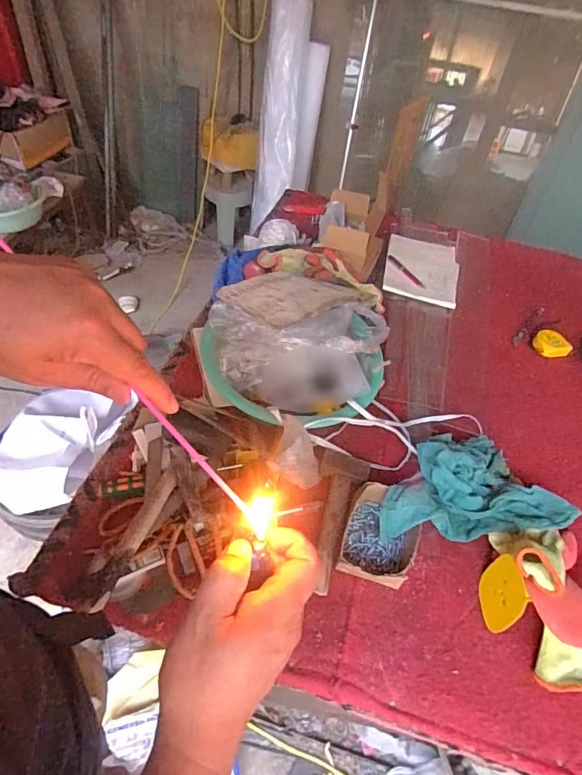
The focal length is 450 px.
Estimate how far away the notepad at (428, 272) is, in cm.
115.3
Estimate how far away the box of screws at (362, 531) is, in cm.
66.1
